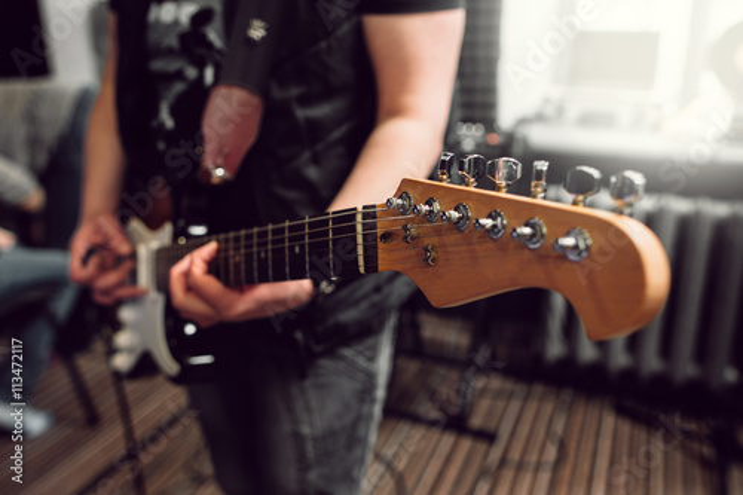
The electric guitar has a depth from the camera of 85.4 centimetres.
Point x=242, y=48 has a depth from the camera of 112.6 centimetres.
Point x=492, y=254 has a depth from the camera of 79.7 centimetres.
Point x=299, y=67 has a depth from the camera of 112.5 centimetres.
Point x=419, y=33 has a depth from the camera of 100.4 centimetres.
Measured in 3D, the distance from point x=419, y=33 to the electric guitar at x=424, y=253 is 34.6 centimetres.
